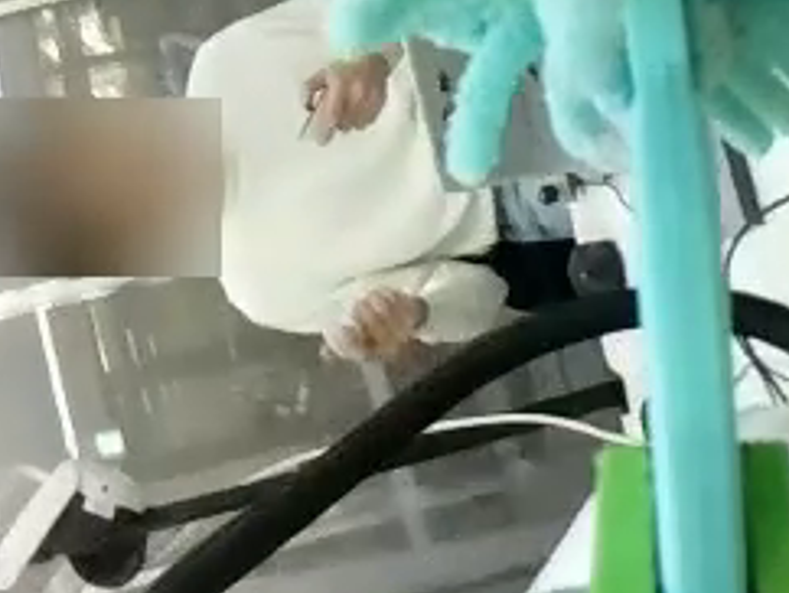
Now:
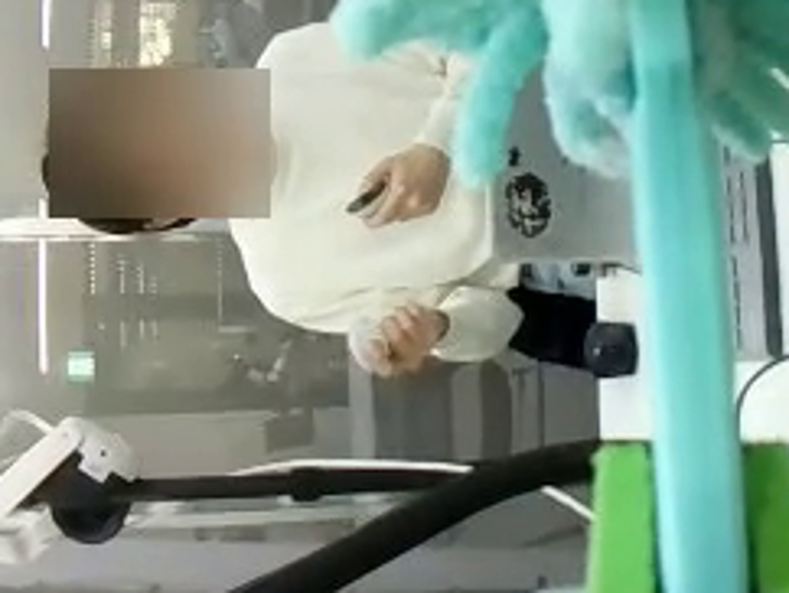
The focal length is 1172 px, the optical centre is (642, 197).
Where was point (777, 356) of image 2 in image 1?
[754, 218]
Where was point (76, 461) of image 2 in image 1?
[79, 502]
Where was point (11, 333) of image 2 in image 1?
[31, 417]
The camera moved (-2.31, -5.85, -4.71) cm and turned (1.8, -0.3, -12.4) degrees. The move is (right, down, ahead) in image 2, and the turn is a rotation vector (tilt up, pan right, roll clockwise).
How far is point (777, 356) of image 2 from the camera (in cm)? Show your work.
In image 1: (754, 218)
Lens distortion: small
Without the rotation = (754, 218) rotated by (-1.8, 0.3, 12.4) degrees = (749, 279)
Parallax in y = 279 - 356 = -77 px
Pixels from centre = 279 - 197 = 82 px
Depth = (focal length × move down - pixels from centre × move ahead) / parallax = (1172 × (-5.85) - 82 × (-4.71)) / (-77) = (-6856.2 - (-386.22)) / (-77) = -6469.98 / (-77) = 84.0 cm
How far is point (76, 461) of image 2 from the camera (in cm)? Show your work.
In image 1: (79, 502)
Lens distortion: too large to triangulate
Estimated depth ≈ 105.7 cm
